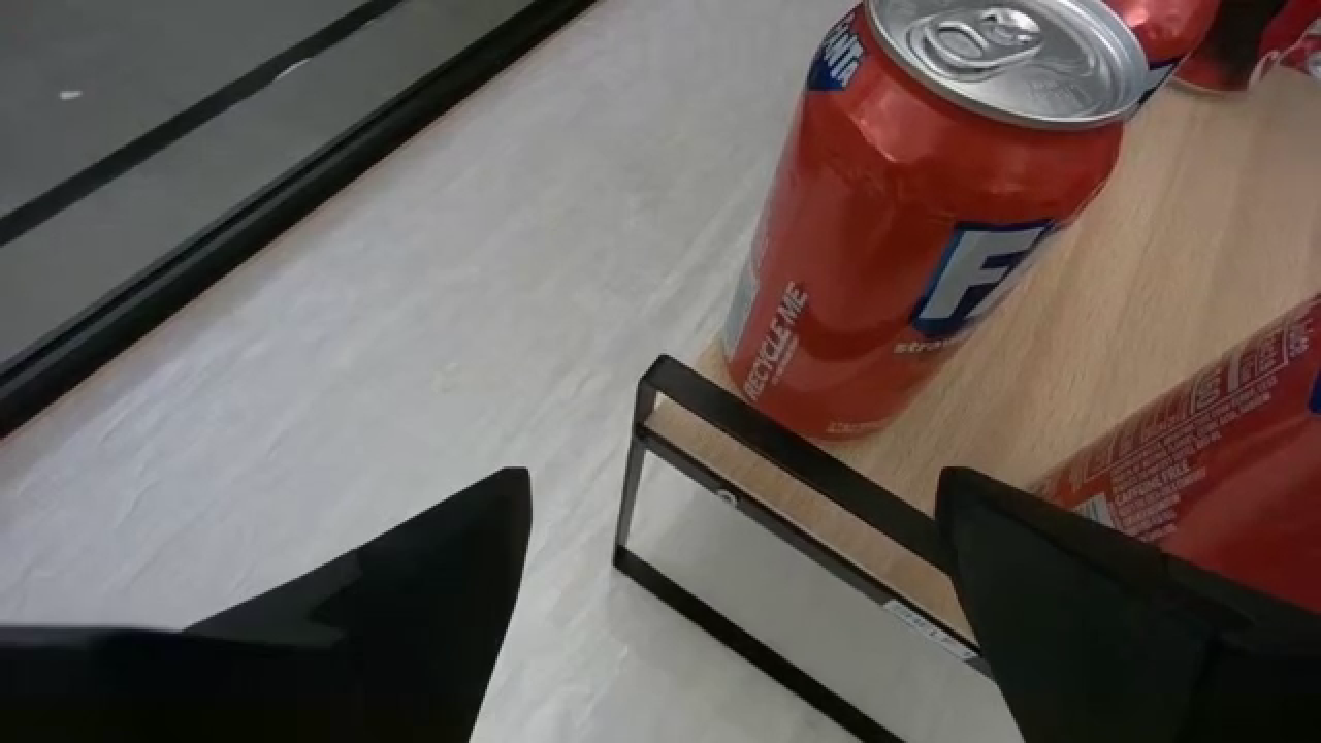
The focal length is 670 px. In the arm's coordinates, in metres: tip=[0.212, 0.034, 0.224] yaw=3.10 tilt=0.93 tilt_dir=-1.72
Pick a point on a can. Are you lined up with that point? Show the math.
Can: pixel (952, 147)
Where the gripper would land, going straight down: (620, 692)
Offset right in the image ≈ 0.038 m
Offset up in the image ≈ 0.056 m
Image right, in the arm's axes = (cos(yaw), sin(yaw)) = (cos(3.10), sin(3.10)) = (-0.999, 0.042)
Image up, in the arm's axes = (-sin(yaw), cos(yaw)) = (-0.042, -0.999)
Move = offset right × image right + offset up × image up = 0.038 × (-0.999, 0.042) + 0.056 × (-0.042, -0.999) = (-0.040, -0.054) m
Target = tip + move = (0.212, 0.034) + (-0.040, -0.054) = (0.172, -0.020) m
Length of the move = √((-0.040)² + (-0.054)²) = 0.067 m
Lined up (within 0.02 m)? 0.067 ≥ 0.02, so no
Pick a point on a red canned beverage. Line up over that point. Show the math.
Red canned beverage: pixel (1200, 477)
Where the gripper would land, going straight down: (620, 692)
Offset right in the image ≈ 0.100 m
Offset up in the image ≈ 0.012 m
Image right, in the arm's axes = (cos(yaw), sin(yaw)) = (cos(3.10), sin(3.10)) = (-0.999, 0.042)
Image up, in the arm's axes = (-sin(yaw), cos(yaw)) = (-0.042, -0.999)
Move = offset right × image right + offset up × image up = 0.100 × (-0.999, 0.042) + 0.012 × (-0.042, -0.999) = (-0.100, -0.008) m
Target = tip + move = (0.212, 0.034) + (-0.100, -0.008) = (0.112, 0.026) m
Length of the move = √((-0.100)² + (-0.008)²) = 0.100 m
Lined up before moving (within 0.02 m)? 0.100 ≥ 0.02, so no
